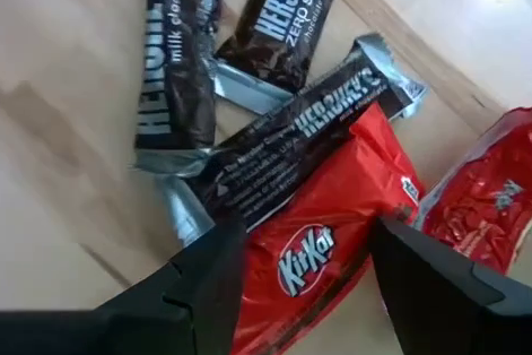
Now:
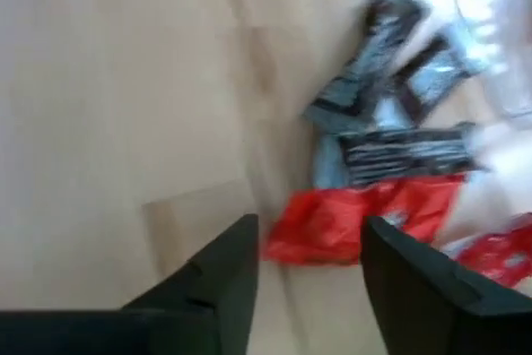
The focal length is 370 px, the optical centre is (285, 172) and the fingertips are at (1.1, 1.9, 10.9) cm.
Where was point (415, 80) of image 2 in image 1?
[268, 17]
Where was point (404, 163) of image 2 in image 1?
[296, 154]
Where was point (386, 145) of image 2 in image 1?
[263, 142]
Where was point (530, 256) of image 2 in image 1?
[525, 178]
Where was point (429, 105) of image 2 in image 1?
[307, 40]
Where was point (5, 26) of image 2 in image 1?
out of view
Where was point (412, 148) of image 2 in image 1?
[299, 125]
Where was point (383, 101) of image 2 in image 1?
[221, 81]
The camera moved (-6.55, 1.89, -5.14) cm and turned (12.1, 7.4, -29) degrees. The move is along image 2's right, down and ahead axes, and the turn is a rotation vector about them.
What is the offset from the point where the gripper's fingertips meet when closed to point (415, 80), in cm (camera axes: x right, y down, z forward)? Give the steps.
In image 1: (268, 17)
Lens distortion: small
Corrected for the turn = (268, 17) rotated by (-12.1, -7.4, 29) degrees = (278, 98)
Parallax in x = 278 - 415 = -137 px
Pixels from centre = 278 - 285 = -7 px
Depth = (focal length * move right - pixels from centre * move ahead) / parallax = (370 * (-6.55) - (-7) * (-5.14)) / (-137) = (-2423.5 - 35.98) / (-137) = -2459.48 / (-137) = 18.0 cm
Right of the camera = (x - centre x) * depth / focal length = (415 - 285) * 18.0 / 370 = 6.3 cm
Down from the camera = (y - centre y) * depth / focal length = (80 - 172) * 18.0 / 370 = -4.5 cm
From the fingertips = (right, down, depth) - fingertips = (6.3, -4.5, 18.0) - (1.1, 1.9, 10.9) = (5.2, -6.4, 7.1) cm
Would closing now pinch that exact spot? no
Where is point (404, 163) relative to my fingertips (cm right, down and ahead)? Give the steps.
In image 1: (296, 154)
Lens distortion: small
Corrected for the turn = (296, 154) rotated by (-12.1, -7.4, 29) degrees = (238, 225)
Parallax in x = 238 - 404 = -166 px
Pixels from centre = 238 - 285 = -47 px
Depth = (focal length * move right - pixels from centre * move ahead) / parallax = (370 * (-6.55) - (-47) * (-5.14)) / (-166) = (-2423.5 - 241.58) / (-166) = -2665.08 / (-166) = 16.1 cm
Right of the camera = (x - centre x) * depth / focal length = (404 - 285) * 16.1 / 370 = 5.2 cm
Down from the camera = (y - centre y) * depth / focal length = (163 - 172) * 16.1 / 370 = -0.4 cm
From the fingertips = (right, down, depth) - fingertips = (5.2, -0.4, 16.1) - (1.1, 1.9, 10.9) = (4.1, -2.3, 5.2) cm
Would closing now pinch that exact spot? no
